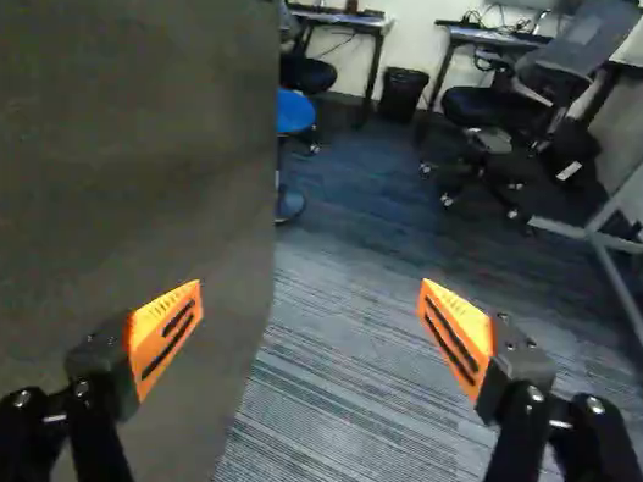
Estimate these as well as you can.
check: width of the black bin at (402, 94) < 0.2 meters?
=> nope
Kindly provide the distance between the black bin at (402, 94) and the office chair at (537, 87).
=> 1.17 meters
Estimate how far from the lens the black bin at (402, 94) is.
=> 2.48 meters
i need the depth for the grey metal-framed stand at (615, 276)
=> 1.24 meters
